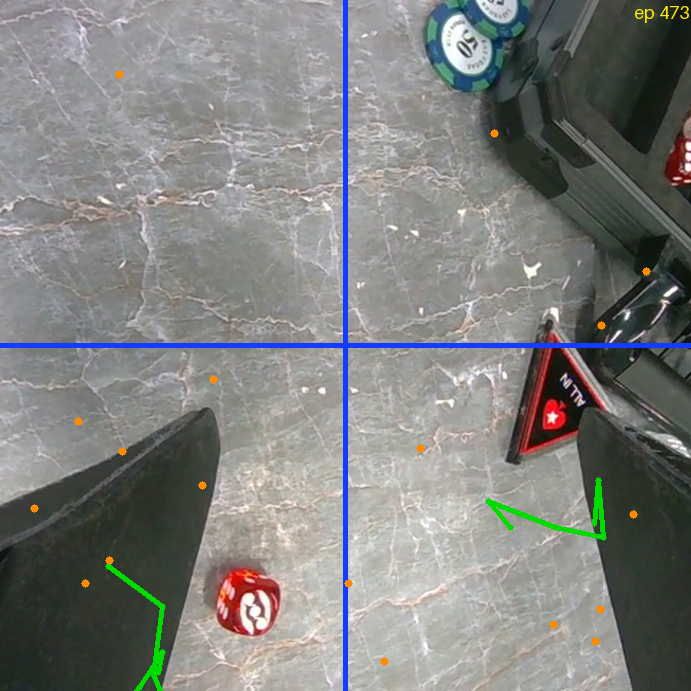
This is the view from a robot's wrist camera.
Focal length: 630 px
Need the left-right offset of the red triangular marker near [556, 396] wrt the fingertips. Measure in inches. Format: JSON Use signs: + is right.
{"right_in": 2.9}
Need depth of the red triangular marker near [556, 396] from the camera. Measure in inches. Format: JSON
{"estimate_in": 11.6}
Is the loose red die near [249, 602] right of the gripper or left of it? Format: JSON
{"estimate": "left"}
